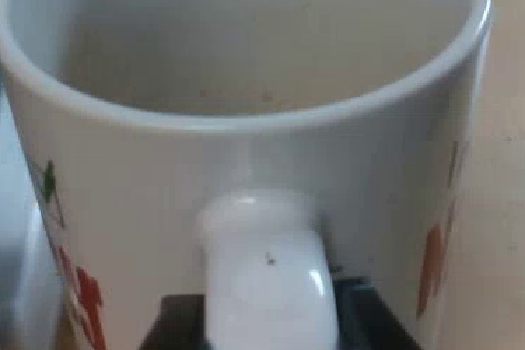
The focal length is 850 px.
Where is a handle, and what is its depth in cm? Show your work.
Pixel: (269, 297)
Edges: (205, 338), (339, 331)
Apparent span = √((339 - 205)² + (338 - 331)²) = 134 px
True span ≈ 1.5 cm
Distance = focal length × true span / apparent span = 850 × 1.5 / 134 = 9.5 cm
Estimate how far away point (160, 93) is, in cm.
19.0
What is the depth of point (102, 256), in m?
0.138
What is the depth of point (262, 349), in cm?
9.5
